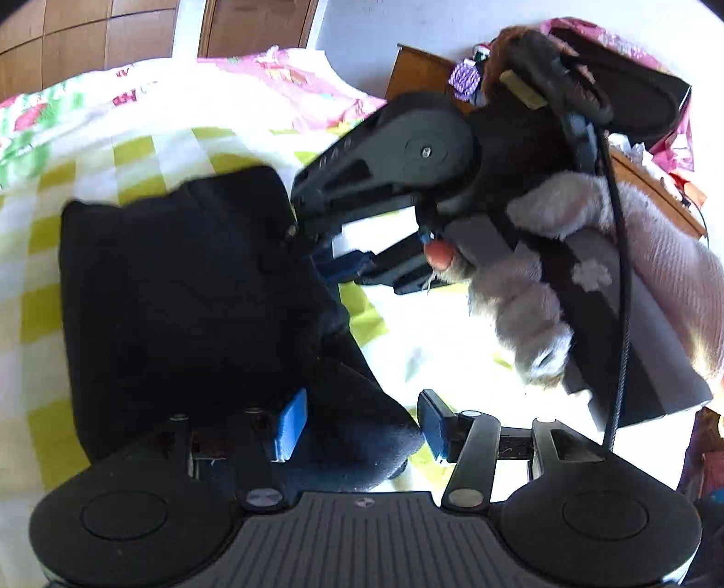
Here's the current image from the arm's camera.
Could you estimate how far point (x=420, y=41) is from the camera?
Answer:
Approx. 1.581 m.
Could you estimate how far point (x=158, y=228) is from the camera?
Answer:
Approx. 0.200 m.
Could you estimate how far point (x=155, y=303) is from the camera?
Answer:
Approx. 0.171 m.
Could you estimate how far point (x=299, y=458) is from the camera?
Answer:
Approx. 0.152 m.
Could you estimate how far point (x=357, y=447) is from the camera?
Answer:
Approx. 0.153 m.
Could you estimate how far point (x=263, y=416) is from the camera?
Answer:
Approx. 0.099 m.
